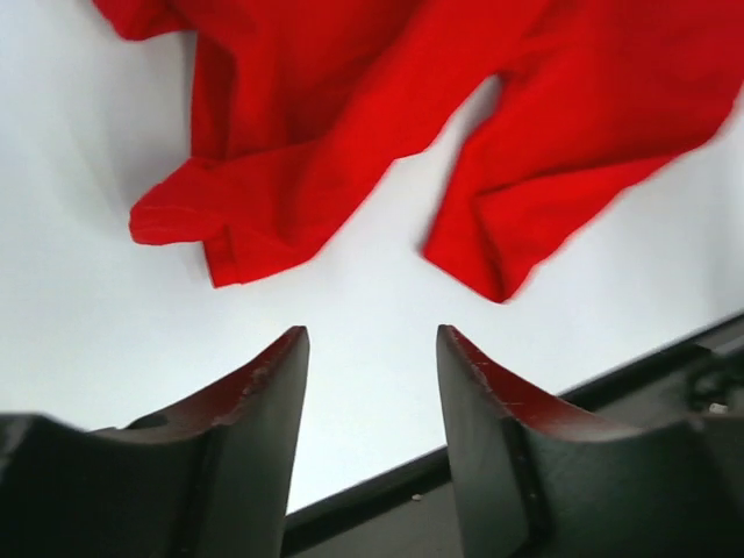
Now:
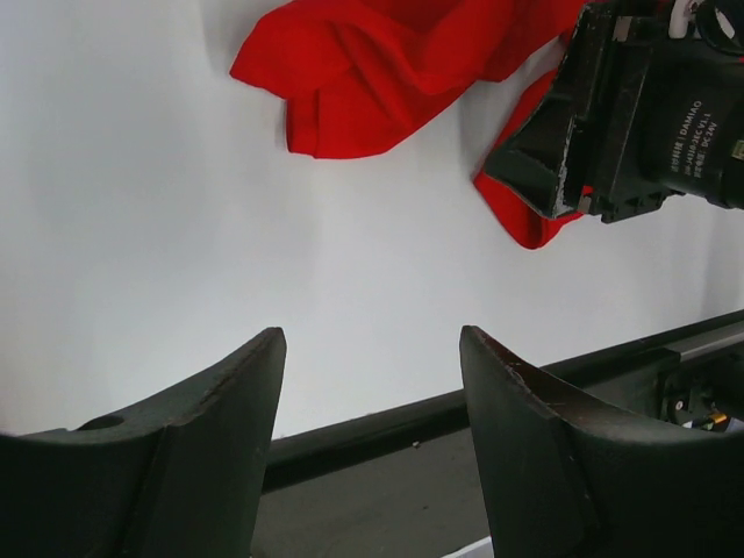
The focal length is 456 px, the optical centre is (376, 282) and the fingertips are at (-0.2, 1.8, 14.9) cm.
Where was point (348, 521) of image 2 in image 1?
out of view
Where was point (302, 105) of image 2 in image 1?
[214, 242]
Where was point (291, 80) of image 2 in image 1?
[198, 225]
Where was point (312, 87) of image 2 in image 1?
[219, 225]
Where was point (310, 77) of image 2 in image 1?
[216, 217]
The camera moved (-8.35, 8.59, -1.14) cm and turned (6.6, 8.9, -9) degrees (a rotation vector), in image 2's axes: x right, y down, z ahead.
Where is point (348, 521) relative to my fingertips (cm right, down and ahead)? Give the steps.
In image 1: out of view, so can't triangulate
Depth by eye: about 34.0 cm
Right of the camera: about -2.1 cm
Down from the camera: about 18.0 cm
Offset = (right, down, depth) - fingertips = (-2.1, 18.0, 34.0) - (-0.2, 1.8, 14.9) = (-1.9, 16.2, 19.1) cm
If I closed now, would that point be between the fingertips? no
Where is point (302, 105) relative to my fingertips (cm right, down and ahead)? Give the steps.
In image 1: (214, 242)
Lens distortion: small
Without the rotation = (214, 242) rotated by (-6.6, -8.9, 9) degrees = (135, 261)
Disparity in x = 135 - 302 = -167 px
Pixels from centre = 135 - 376 = -241 px
Depth = (focal length * move right - pixels from centre * move ahead) / disparity = (456 * (-8.35) - (-241) * (-1.14)) / (-167) = (-3807.6 - 274.74) / (-167) = -4082.34 / (-167) = 24.4 cm
Right of the camera = (x - centre x) * depth / focal length = (302 - 376) * 24.4 / 456 = -4.0 cm
Down from the camera = (y - centre y) * depth / focal length = (105 - 282) * 24.4 / 456 = -9.5 cm
Offset = (right, down, depth) - fingertips = (-4.0, -9.5, 24.4) - (-0.2, 1.8, 14.9) = (-3.8, -11.3, 9.5) cm
If I closed now, would that point be between the fingertips? no
